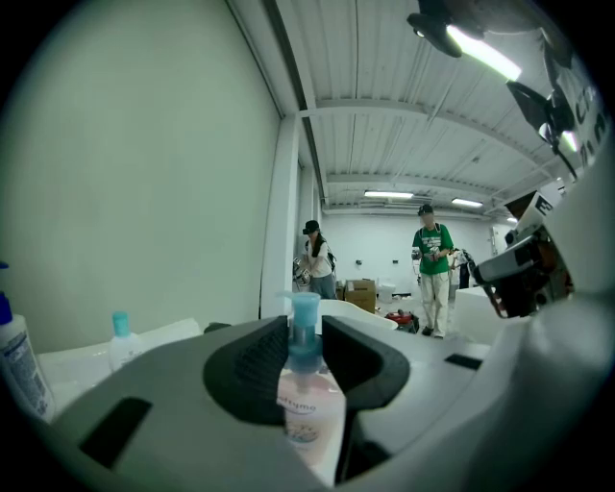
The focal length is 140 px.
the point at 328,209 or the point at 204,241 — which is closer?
the point at 204,241

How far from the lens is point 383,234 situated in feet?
11.88

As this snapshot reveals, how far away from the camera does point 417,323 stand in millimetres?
1202

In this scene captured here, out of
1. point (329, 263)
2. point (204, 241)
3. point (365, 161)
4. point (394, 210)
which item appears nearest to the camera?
point (204, 241)

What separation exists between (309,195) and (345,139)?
103.0cm

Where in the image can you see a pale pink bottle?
[310, 413]

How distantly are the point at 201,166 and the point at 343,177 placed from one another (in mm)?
2726

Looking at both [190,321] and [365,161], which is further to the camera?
[365,161]

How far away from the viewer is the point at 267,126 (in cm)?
99.5

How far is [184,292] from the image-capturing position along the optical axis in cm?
43.2

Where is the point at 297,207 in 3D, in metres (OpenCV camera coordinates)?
(-0.103, -0.570, 2.071)

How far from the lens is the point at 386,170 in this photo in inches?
95.29

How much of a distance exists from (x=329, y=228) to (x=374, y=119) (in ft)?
8.97

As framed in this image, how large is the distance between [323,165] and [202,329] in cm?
255.4

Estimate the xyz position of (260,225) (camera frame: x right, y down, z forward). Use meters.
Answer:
(-0.320, -0.153, 1.036)

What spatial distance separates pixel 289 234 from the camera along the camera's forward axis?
1.14 m

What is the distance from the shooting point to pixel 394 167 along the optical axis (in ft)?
7.54

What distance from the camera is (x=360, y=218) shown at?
3762 millimetres
